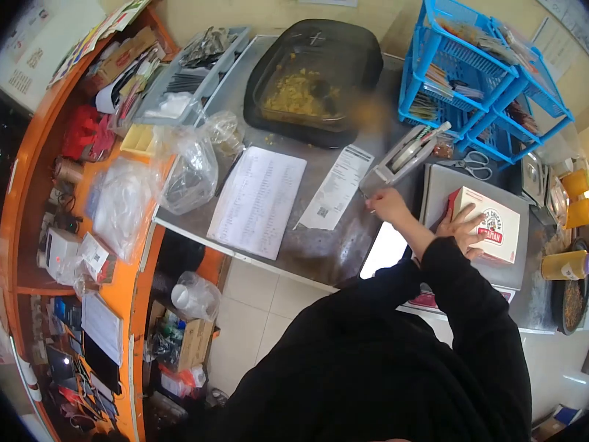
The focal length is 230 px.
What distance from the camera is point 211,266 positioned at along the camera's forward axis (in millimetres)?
1181

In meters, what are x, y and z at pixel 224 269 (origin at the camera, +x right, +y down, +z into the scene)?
(-0.389, 0.266, 1.196)

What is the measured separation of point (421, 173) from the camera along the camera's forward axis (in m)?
0.476

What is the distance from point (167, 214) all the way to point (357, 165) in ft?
1.715

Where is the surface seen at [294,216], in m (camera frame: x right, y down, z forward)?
(-0.001, -0.011, 0.522)

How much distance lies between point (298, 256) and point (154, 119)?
559 millimetres

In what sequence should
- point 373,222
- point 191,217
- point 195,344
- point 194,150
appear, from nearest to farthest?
point 194,150
point 373,222
point 191,217
point 195,344

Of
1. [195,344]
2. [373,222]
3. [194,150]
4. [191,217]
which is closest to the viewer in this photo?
[194,150]

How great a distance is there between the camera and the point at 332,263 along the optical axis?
1.614 ft

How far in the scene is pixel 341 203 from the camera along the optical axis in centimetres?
51.5

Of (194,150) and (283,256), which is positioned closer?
(194,150)

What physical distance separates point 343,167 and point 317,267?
0.799ft

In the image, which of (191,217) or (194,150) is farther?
(191,217)

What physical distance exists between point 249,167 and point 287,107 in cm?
19.6

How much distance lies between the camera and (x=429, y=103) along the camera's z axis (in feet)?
1.542

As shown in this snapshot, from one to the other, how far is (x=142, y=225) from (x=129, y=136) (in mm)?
317

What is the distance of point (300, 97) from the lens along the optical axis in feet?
1.882

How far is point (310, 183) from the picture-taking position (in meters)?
0.531

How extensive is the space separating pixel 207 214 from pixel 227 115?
249mm

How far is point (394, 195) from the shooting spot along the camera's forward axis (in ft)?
1.178

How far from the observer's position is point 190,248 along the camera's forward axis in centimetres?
121.5

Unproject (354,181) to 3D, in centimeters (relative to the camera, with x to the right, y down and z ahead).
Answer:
(14.1, -9.2, 52.0)
